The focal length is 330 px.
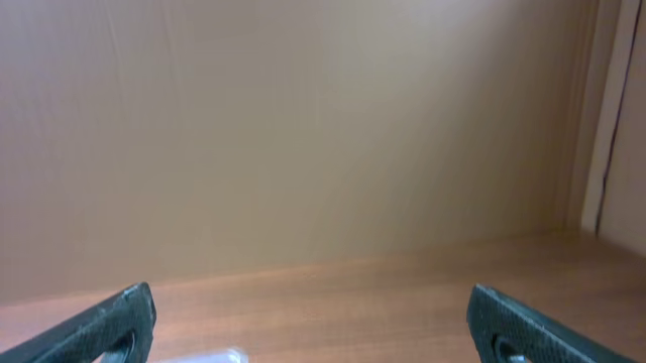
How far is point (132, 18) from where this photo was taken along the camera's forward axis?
0.523 meters

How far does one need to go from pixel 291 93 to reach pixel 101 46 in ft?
1.047

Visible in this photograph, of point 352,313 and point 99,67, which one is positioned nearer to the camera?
point 352,313

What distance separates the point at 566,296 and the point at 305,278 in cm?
41.6

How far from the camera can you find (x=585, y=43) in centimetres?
57.4

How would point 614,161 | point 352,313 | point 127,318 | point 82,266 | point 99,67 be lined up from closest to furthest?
1. point 127,318
2. point 352,313
3. point 99,67
4. point 614,161
5. point 82,266

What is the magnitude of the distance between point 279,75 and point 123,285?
526 millimetres

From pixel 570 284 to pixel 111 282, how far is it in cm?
82.9

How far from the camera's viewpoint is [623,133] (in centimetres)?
57.5

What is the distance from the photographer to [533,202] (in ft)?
2.146

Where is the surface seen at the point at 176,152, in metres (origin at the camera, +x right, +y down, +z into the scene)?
(-0.262, -0.050, 0.593)

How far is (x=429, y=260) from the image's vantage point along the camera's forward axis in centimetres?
62.6

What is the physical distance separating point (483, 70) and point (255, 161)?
0.441 metres

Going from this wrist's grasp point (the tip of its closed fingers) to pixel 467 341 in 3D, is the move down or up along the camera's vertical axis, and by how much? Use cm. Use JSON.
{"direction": "down", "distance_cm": 17.4}

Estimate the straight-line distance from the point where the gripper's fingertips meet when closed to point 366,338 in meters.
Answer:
0.405

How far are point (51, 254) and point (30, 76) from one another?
13.29 inches

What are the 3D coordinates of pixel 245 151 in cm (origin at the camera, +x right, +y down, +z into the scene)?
(-13.6, -5.2, 59.9)

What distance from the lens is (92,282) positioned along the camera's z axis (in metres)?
0.658

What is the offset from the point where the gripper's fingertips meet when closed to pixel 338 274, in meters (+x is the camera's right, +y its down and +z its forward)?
(0.035, 0.144, 0.523)

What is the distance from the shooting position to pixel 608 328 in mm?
413

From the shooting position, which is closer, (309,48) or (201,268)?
(309,48)

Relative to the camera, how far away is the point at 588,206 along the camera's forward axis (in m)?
0.654

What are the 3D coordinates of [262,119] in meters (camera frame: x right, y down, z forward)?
(-0.102, -0.109, 0.585)

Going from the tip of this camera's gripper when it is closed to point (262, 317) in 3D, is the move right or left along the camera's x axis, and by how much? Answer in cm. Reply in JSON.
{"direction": "left", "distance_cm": 9.1}

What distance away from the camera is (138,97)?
22.11 inches

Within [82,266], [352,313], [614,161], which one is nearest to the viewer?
[352,313]

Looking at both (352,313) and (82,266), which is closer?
(352,313)
